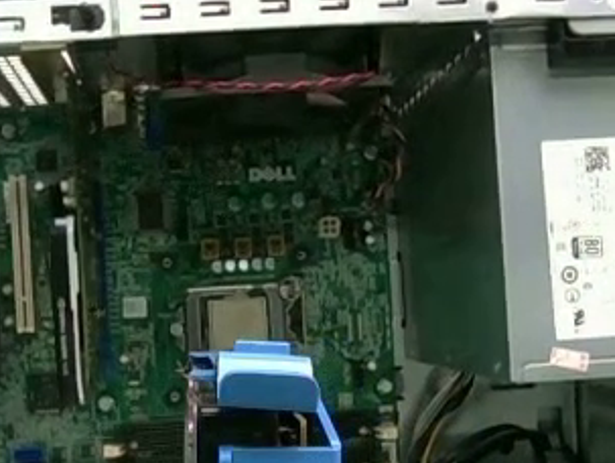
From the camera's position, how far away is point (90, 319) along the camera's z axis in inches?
14.86

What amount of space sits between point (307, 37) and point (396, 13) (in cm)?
3.4

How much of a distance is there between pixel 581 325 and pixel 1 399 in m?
0.294

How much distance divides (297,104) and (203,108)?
0.042m

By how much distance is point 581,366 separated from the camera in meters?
0.325

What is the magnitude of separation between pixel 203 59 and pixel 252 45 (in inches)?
0.78

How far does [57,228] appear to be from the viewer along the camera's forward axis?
0.367m

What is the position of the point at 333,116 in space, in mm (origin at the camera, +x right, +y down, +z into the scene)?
(11, -54, 392)

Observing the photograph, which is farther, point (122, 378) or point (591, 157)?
point (122, 378)

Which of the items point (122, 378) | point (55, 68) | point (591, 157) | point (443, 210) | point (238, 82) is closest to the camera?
point (238, 82)

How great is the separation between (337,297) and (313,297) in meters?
0.014

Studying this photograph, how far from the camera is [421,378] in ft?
1.536

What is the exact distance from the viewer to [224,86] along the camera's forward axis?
0.309 metres

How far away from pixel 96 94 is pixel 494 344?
23.5 cm

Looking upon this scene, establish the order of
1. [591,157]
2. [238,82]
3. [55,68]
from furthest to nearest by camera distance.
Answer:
1. [55,68]
2. [591,157]
3. [238,82]

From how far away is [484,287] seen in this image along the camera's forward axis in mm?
345

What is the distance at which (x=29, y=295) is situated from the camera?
1.360ft

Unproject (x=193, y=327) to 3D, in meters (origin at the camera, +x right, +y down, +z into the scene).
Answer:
(-0.063, 0.053, 0.436)

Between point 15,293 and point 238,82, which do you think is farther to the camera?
point 15,293

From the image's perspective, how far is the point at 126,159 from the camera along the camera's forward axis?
0.444m

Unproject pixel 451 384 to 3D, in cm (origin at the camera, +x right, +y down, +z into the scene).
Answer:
(7.8, 8.5, 44.8)

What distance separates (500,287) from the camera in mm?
328
